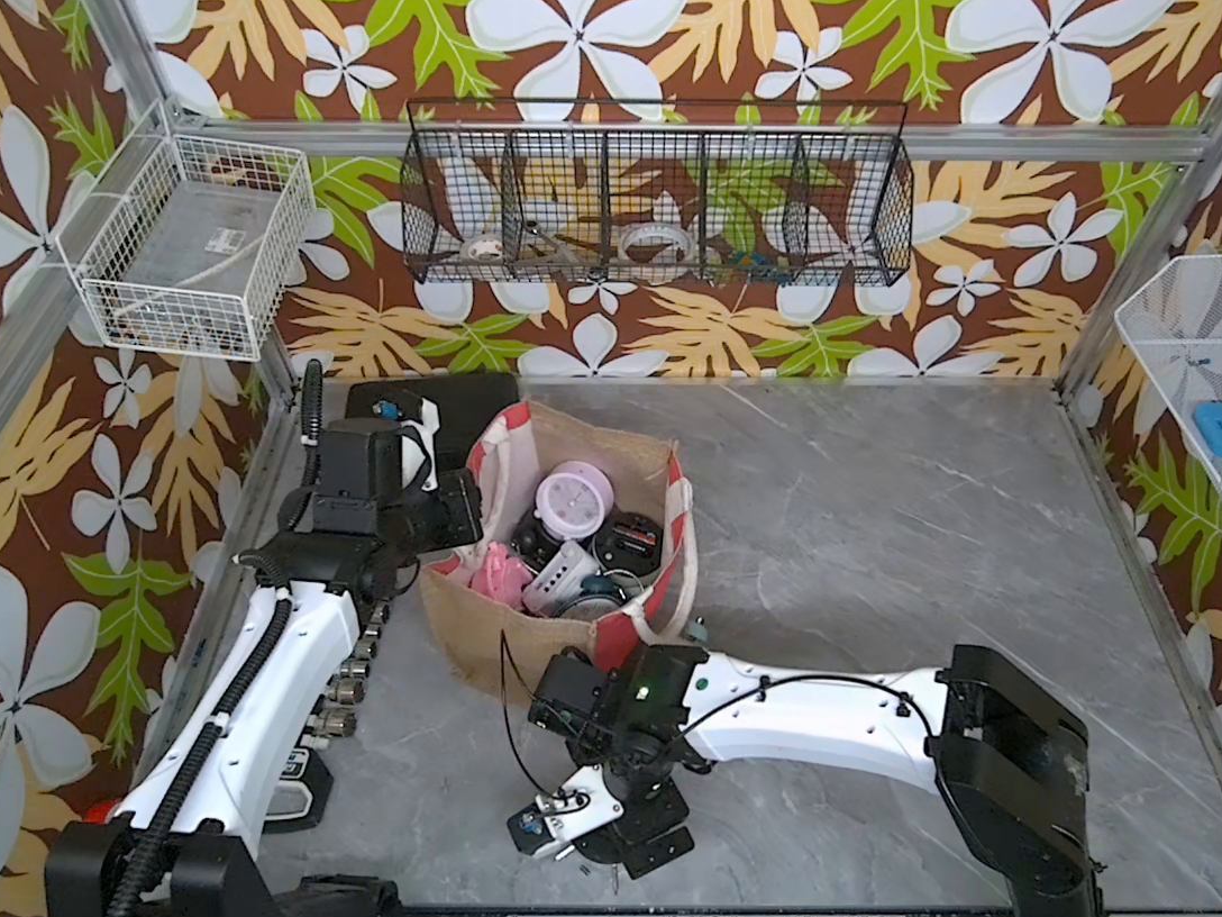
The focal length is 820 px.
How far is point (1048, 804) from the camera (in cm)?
47.6
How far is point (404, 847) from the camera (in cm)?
82.6
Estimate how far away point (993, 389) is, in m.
1.231
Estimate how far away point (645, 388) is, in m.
1.235
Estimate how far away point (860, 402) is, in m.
1.211
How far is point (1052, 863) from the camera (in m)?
0.469
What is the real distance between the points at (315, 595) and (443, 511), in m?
0.190
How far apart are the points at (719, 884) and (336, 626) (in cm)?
48.8
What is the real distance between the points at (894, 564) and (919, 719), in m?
0.565
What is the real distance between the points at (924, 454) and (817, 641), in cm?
34.7
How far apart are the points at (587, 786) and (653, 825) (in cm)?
6.6
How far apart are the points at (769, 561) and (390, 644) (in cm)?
47.2
